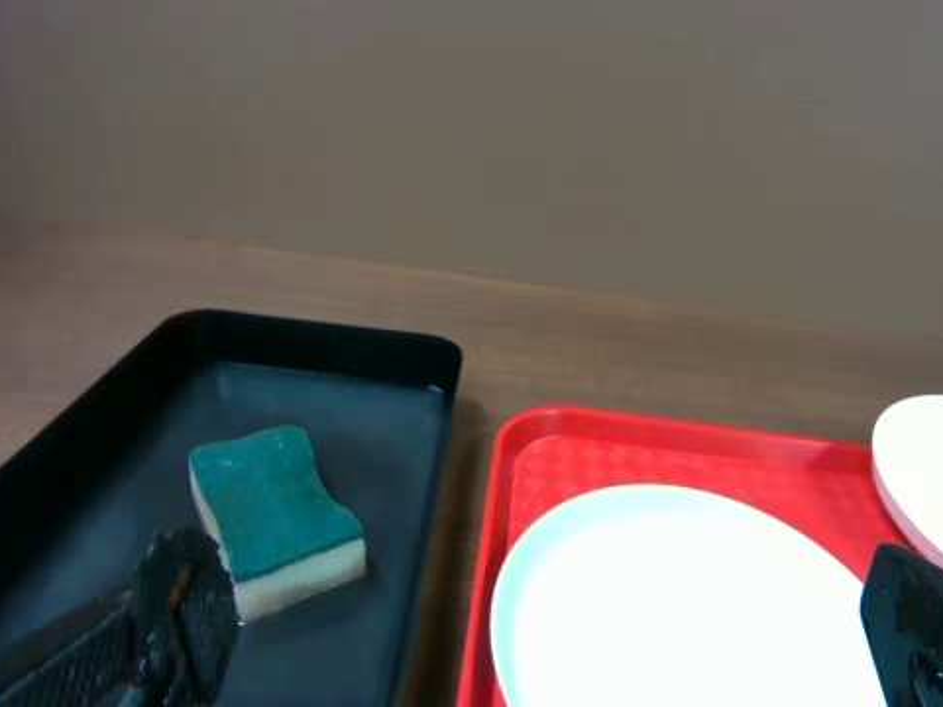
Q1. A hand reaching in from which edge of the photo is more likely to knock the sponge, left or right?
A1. left

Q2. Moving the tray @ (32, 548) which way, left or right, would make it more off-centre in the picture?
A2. left

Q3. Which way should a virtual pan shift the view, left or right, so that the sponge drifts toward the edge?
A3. right

